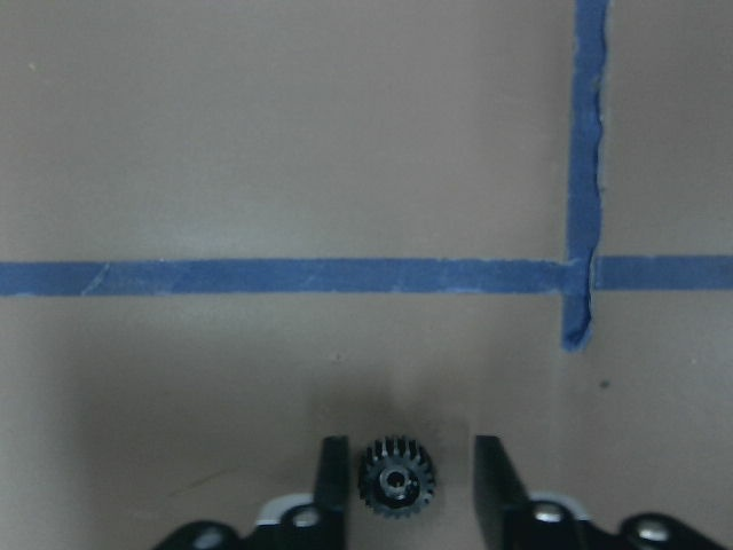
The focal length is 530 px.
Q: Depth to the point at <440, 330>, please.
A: 6.1 inches
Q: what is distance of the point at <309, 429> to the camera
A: 6.3 inches
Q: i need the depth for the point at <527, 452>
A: 6.3 inches
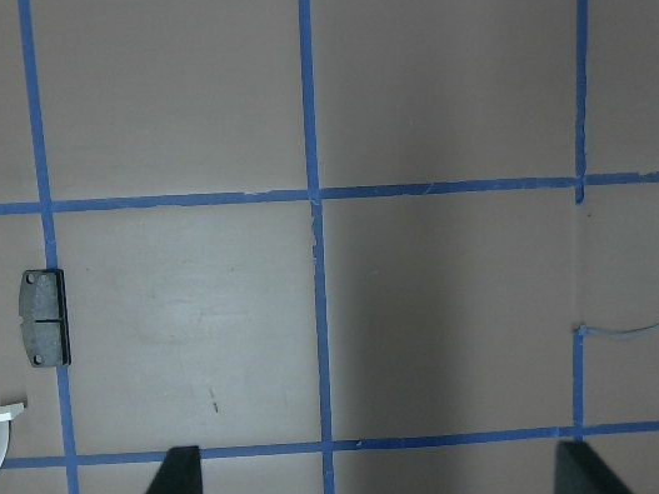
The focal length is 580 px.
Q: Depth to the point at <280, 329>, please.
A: 21.1 inches
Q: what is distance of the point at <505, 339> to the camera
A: 21.4 inches
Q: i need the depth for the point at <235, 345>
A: 21.1 inches
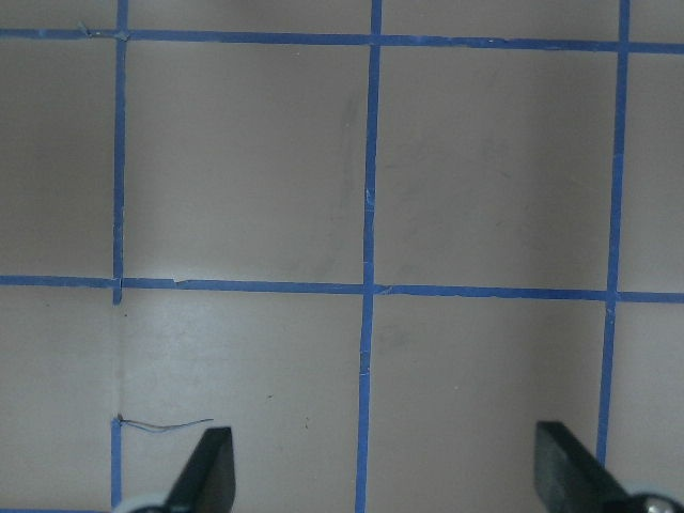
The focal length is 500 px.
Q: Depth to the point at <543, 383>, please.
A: 19.4 inches
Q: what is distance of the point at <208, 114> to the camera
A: 18.9 inches
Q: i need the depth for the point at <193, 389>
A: 19.5 inches
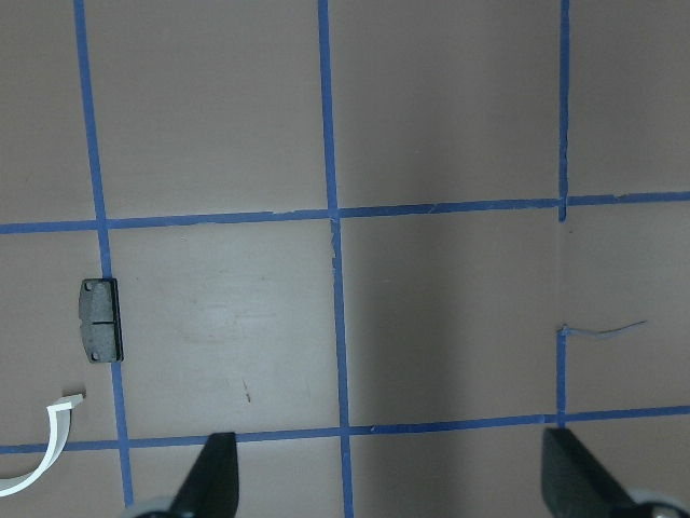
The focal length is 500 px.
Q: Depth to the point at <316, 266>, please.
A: 20.8 inches
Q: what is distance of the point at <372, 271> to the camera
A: 20.9 inches
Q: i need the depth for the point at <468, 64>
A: 20.0 inches
